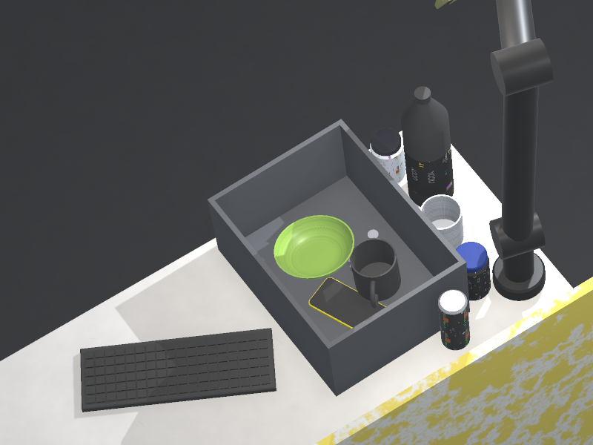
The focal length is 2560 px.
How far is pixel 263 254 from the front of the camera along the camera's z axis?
484.2 centimetres

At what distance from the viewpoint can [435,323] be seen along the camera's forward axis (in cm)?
468.5

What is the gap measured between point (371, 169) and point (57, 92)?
162.4cm

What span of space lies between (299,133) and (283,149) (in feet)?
0.19

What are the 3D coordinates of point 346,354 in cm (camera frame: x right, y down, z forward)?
(8.9, 23.5, 457.0)

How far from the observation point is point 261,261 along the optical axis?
15.201 ft

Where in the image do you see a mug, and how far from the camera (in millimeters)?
(375, 270), 4776 millimeters

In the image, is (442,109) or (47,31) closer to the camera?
(442,109)

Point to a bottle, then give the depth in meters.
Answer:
[427, 147], 4.700 meters

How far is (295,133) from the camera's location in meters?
6.06

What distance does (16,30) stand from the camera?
631.8cm

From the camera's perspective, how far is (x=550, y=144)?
19.606 ft

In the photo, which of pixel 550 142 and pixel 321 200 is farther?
pixel 550 142

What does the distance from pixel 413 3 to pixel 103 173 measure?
34.42 inches

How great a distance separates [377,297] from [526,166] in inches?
19.55

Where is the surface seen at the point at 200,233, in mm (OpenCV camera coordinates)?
(-222, 27, 5931)

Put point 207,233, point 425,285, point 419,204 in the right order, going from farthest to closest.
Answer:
point 207,233, point 419,204, point 425,285

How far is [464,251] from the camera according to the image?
4.67 metres

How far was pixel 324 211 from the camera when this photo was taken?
4.88 m
